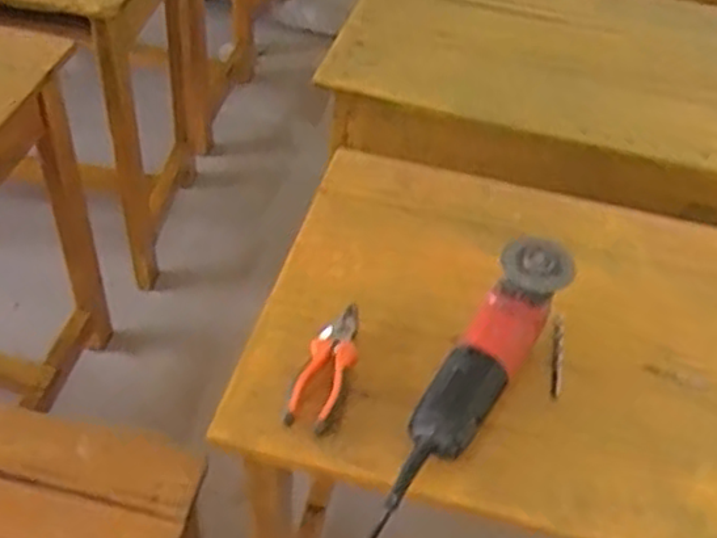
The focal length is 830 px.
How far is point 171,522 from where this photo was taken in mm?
1031

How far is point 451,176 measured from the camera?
1.093 metres

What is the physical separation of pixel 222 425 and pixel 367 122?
598 mm

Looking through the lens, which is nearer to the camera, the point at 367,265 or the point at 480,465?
the point at 480,465

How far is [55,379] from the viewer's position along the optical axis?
1543 mm

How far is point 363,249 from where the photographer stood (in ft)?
3.284

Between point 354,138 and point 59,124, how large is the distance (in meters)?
0.482

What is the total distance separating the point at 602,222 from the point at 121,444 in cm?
68.6

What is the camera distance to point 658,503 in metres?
0.791

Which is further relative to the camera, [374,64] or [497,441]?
[374,64]

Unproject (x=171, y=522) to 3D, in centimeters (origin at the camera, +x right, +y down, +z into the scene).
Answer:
(-23.3, 31.5, 103.1)

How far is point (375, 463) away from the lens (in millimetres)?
819

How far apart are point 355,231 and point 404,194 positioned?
0.310 ft

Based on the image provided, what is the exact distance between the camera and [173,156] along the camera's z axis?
6.347 feet

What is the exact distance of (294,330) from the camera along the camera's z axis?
2.916ft

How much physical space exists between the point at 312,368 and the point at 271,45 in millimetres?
2003

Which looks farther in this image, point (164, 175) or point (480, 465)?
point (164, 175)

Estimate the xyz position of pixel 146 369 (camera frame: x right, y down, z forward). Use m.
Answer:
(-0.461, 0.218, 1.794)

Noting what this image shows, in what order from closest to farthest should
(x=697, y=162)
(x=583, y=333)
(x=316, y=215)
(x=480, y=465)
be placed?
(x=480, y=465) < (x=583, y=333) < (x=316, y=215) < (x=697, y=162)

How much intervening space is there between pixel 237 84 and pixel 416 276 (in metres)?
1.719

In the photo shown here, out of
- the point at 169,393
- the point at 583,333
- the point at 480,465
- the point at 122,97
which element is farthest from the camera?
the point at 169,393

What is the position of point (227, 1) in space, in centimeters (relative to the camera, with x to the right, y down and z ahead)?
(-38.9, -79.1, 244.0)

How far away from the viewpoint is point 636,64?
4.332 ft
